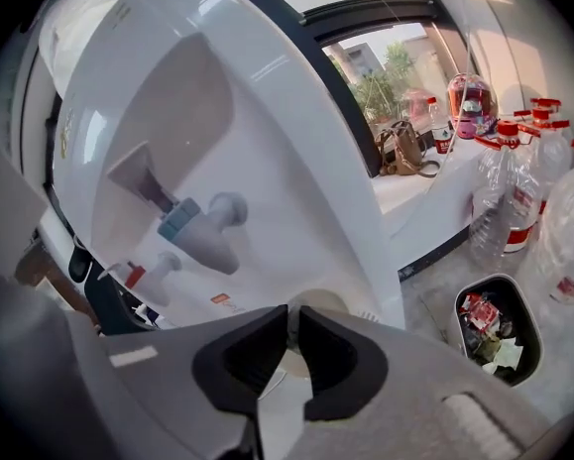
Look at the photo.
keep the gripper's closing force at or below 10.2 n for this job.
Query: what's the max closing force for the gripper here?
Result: 10.2 n
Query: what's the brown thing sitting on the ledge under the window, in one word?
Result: bag
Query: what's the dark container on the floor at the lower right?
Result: it's an open trash bin with some rubbish in it.
Query: Of point [182, 280] and point [196, 344], which lies nearer to the camera?
Result: Point [196, 344].
Query: Is the point near [198, 218] more than 0.1 meters from where the picture was taken? Write 1 for yes and 0 for no.
Result: 0
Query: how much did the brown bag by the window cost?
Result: can't tell from the photo
